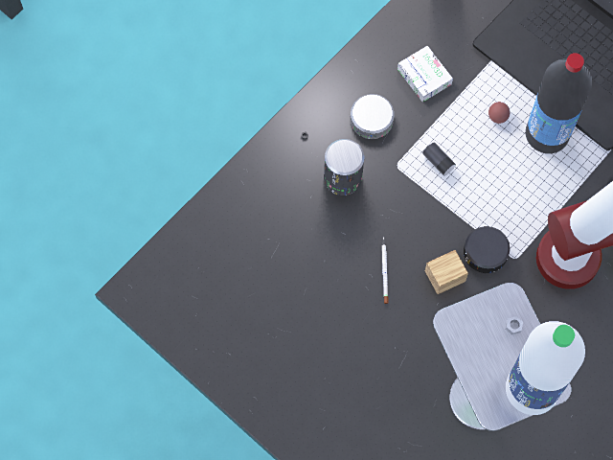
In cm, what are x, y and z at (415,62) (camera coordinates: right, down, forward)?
(21.5, -33.1, 294.7)

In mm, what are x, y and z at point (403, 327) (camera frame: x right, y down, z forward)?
(182, 182, 2784)

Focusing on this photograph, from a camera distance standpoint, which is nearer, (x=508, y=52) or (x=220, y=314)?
(x=220, y=314)

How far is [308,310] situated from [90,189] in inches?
44.60

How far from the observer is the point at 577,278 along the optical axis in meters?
2.78

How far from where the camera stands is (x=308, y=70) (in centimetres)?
387.4

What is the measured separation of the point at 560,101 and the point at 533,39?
326 mm

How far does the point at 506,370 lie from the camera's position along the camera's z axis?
2.45 meters

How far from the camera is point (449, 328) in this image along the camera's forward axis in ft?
8.12

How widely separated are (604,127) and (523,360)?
816 millimetres

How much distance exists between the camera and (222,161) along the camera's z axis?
3.78 meters

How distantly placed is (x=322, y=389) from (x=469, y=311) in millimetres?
387

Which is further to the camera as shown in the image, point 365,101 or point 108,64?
point 108,64

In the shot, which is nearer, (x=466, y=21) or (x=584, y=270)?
(x=584, y=270)

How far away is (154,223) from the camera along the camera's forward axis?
372.1 centimetres

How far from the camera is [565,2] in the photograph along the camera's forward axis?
9.886 ft

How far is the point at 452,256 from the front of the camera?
2782 mm
